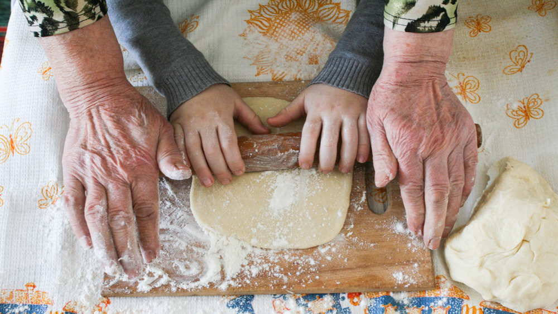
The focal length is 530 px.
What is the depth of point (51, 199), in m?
0.564
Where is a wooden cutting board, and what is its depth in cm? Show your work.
Position in the image: (301, 268)
Edge pixels: (107, 277), (431, 252)
Size in the image = sqrt((431 - 107)^2 + (277 - 252)^2) = 325 px
True size ≈ 31.6 cm
Distance = focal length * true size / size in the image = 530 * 31.6 / 325 = 51.5 cm
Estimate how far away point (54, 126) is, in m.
0.588
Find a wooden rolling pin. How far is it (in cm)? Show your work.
Position in the image: (282, 151)
Edge pixels: (241, 153), (481, 138)
Size in the image = sqrt((481 - 241)^2 + (153 - 138)^2) = 240 px
True size ≈ 23.4 cm
Distance = focal length * true size / size in the image = 530 * 23.4 / 240 = 51.7 cm
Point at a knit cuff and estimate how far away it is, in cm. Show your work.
Position in the image: (349, 75)
Edge pixels: (318, 73), (377, 77)
Size in the image = sqrt((377 - 318)^2 + (77 - 73)^2) = 59 px
True size ≈ 6.0 cm
Distance = focal length * true size / size in the image = 530 * 6.0 / 59 = 53.9 cm
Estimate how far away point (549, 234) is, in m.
0.482
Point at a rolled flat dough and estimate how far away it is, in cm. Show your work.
Position in the image: (274, 199)
Edge pixels: (189, 197), (348, 202)
Size in the image = sqrt((348 - 189)^2 + (202 - 197)^2) = 159 px
True size ≈ 15.7 cm
Distance = focal length * true size / size in the image = 530 * 15.7 / 159 = 52.3 cm
